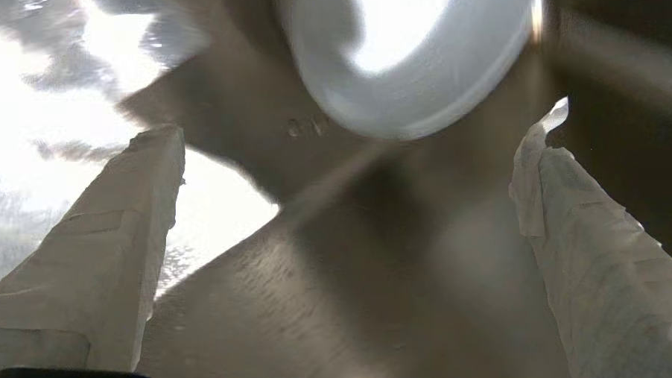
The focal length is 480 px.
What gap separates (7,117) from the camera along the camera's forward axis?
0.605 ft

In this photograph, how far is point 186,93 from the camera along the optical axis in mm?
219

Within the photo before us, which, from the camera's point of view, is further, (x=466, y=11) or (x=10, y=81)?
(x=466, y=11)

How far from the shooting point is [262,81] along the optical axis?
0.772 ft

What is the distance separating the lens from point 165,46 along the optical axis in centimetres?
20.2

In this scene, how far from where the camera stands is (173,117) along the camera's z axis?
0.726 ft

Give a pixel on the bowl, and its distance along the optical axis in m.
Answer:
(417, 24), 0.249 m

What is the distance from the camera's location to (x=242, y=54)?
22.2 centimetres

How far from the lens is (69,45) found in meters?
0.182

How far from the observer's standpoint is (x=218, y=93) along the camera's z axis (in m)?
0.227

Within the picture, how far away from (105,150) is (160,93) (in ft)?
0.121

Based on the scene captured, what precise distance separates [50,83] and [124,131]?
1.45 inches

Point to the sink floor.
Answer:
(312, 322)

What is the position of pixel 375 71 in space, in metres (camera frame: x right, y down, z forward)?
(0.020, -0.061, 0.252)

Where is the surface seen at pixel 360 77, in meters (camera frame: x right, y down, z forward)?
(0.013, -0.058, 0.250)

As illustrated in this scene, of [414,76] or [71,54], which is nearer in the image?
[71,54]

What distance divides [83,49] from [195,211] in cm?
10.5

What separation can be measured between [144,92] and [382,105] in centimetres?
11.8
